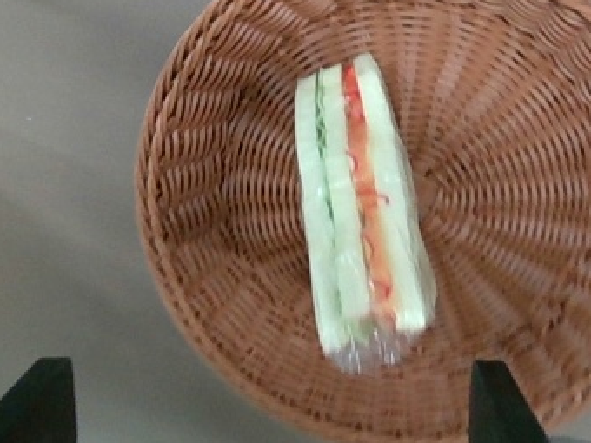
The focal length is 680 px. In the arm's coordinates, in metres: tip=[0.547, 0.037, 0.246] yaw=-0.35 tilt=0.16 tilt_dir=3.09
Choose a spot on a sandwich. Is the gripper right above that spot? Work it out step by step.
Sandwich: pixel (362, 211)
Where the gripper would land: (350, 195)
Offset right in the image ≈ 0.006 m
Offset up in the image ≈ -0.005 m
Image right, in the arm's axes = (cos(yaw), sin(yaw)) = (cos(-0.35), sin(-0.35)) = (0.939, -0.343)
Image up, in the arm's axes = (-sin(yaw), cos(yaw)) = (0.343, 0.939)
Move = offset right * image right + offset up * image up = 0.006 * (0.939, -0.343) + (-0.005) * (0.343, 0.939) = (0.004, -0.007) m
Goal = tip + move = (0.547, 0.037) + (0.004, -0.007) = (0.551, 0.030) m
Length of the move = sqrt(0.004^2 + (-0.007)^2) = 0.008 m
Lined up (within 0.02 m)? 0.008 < 0.02, so yes
